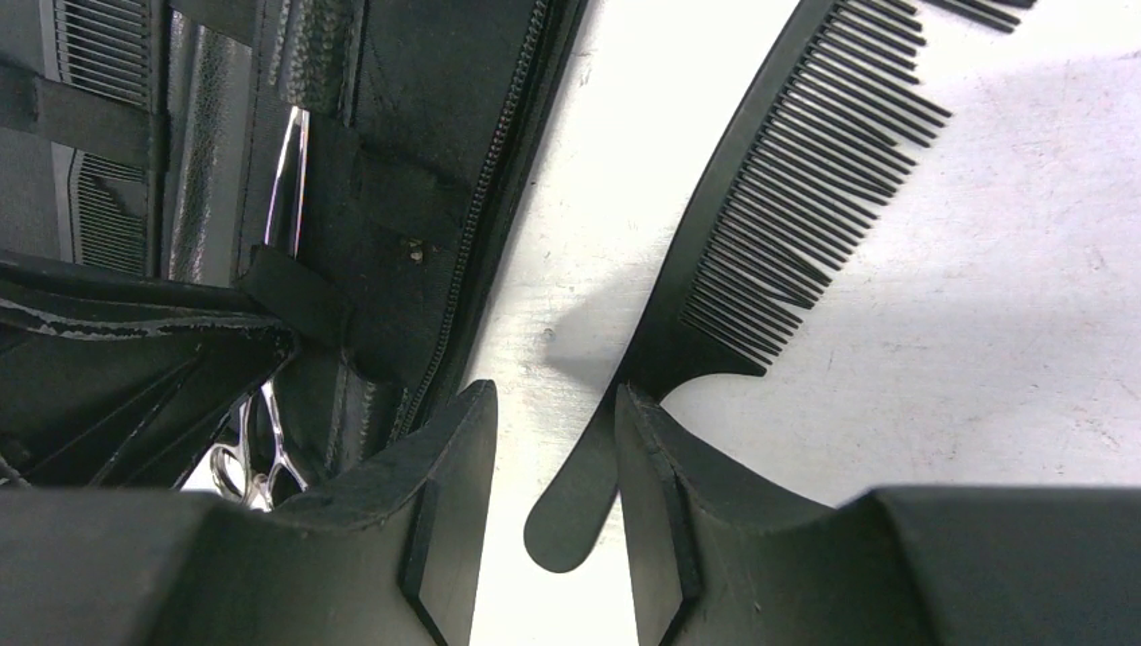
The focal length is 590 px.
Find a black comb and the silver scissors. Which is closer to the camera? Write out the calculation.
Black comb: at (810, 164), depth ≈ 12.2 cm
Silver scissors: at (259, 483), depth ≈ 21.2 cm
Compare the depths: 12.2 < 21.2
Closer to the camera: black comb
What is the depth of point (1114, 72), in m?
0.099
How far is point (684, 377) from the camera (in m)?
0.147
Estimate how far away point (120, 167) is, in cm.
18.7
